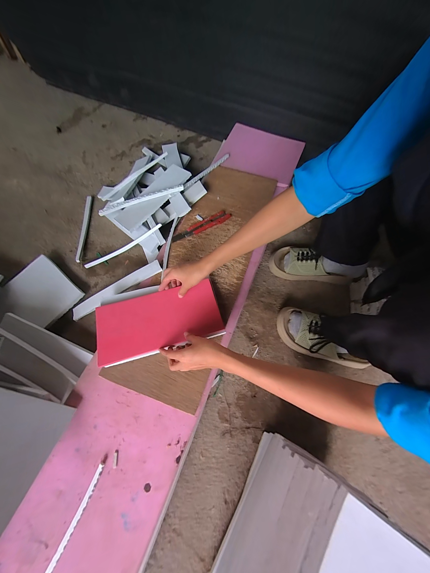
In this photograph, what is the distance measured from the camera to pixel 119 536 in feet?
1.07

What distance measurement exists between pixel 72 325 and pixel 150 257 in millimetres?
277

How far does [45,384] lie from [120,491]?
263mm

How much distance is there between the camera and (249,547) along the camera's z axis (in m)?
0.29

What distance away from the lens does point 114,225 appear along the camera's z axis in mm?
614

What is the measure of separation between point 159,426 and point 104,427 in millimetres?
113

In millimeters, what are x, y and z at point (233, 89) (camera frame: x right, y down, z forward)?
(60, -663, 628)

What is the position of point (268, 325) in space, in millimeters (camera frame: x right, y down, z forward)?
(151, 108, 523)

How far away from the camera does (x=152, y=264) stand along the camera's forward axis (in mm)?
497

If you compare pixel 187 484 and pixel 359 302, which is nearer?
pixel 187 484

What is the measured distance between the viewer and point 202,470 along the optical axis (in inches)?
15.99

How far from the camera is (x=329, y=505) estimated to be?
0.678 ft

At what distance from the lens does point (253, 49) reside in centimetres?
54.6

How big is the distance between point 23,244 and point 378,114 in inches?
35.45

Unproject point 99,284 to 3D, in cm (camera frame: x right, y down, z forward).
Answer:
(-34.3, -0.7, 55.2)

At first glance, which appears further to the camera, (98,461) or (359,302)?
(359,302)

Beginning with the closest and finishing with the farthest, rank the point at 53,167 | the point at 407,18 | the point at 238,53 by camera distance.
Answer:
the point at 407,18 → the point at 238,53 → the point at 53,167

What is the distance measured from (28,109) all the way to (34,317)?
967mm

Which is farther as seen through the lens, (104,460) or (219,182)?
(219,182)

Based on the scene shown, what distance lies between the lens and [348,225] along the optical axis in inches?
16.46

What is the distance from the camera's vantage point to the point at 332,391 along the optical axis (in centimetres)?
24.9

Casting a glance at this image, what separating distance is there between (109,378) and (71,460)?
154mm

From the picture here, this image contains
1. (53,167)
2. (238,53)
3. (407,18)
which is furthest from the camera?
(53,167)
